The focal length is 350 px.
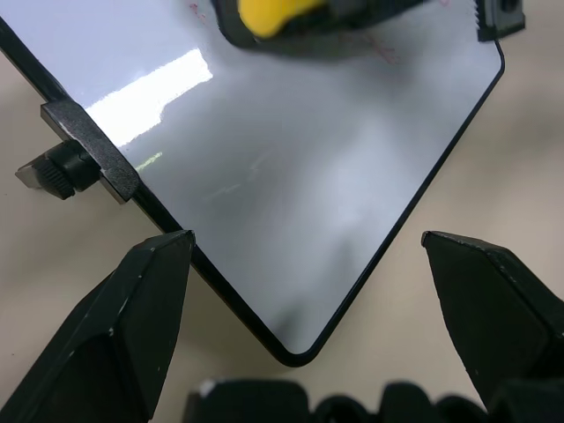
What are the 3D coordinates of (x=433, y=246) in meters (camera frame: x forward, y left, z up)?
(0.103, -0.045, -0.010)

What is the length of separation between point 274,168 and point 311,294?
0.049m

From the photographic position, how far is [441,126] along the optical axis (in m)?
0.185

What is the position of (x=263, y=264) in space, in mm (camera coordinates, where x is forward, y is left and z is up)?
(123, 6, -18)

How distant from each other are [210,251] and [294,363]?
0.049m

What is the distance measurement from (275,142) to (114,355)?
0.308 feet

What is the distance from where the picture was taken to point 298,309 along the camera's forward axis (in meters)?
0.125

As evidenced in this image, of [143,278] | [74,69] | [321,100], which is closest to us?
[143,278]

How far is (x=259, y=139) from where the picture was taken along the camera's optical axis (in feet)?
0.427

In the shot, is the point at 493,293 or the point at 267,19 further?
the point at 267,19

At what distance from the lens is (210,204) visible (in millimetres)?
117

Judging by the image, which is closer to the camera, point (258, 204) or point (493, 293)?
point (493, 293)

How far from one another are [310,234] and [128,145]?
71 mm

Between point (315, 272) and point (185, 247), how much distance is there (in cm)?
5.6

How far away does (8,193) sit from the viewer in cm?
13.4

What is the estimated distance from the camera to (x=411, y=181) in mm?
166

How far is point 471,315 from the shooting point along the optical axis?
0.081m

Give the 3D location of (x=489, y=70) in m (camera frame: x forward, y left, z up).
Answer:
(0.219, -0.133, 0.091)

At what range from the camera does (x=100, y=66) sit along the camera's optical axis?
4.15 inches

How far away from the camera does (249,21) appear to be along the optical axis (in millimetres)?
118

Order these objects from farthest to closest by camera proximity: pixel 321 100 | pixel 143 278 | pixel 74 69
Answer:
pixel 321 100
pixel 74 69
pixel 143 278

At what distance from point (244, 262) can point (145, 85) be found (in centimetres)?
6.7
